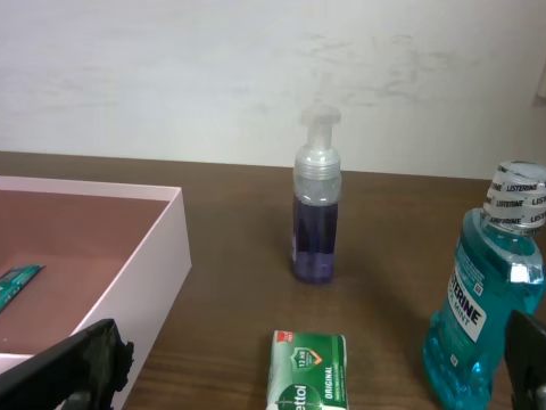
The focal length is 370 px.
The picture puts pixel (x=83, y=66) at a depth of 23.5 in.
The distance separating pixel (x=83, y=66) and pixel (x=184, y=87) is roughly 6.4 in.
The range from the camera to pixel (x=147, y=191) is 13.9 in.
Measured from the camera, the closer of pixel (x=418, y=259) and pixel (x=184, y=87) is pixel (x=418, y=259).
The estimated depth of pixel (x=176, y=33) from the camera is 22.0 in.
